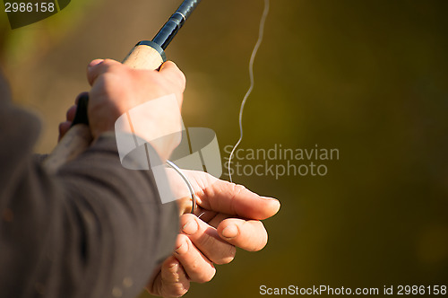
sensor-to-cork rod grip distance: 25.5 in
